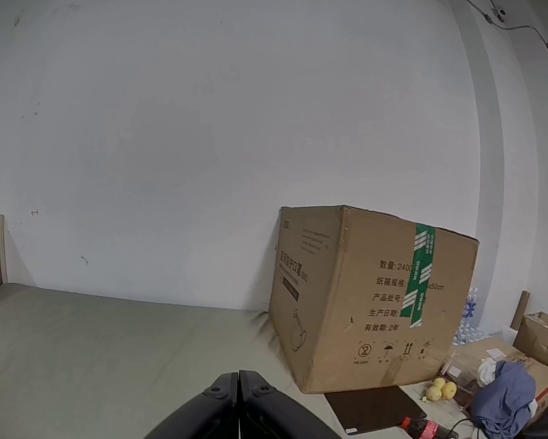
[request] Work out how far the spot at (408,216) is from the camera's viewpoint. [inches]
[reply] 51.0 inches
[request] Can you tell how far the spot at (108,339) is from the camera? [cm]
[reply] 62.2 centimeters
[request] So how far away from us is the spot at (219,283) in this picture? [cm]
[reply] 110.3 centimeters
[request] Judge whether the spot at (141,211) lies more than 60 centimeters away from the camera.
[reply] yes
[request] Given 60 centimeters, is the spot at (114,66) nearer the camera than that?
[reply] no
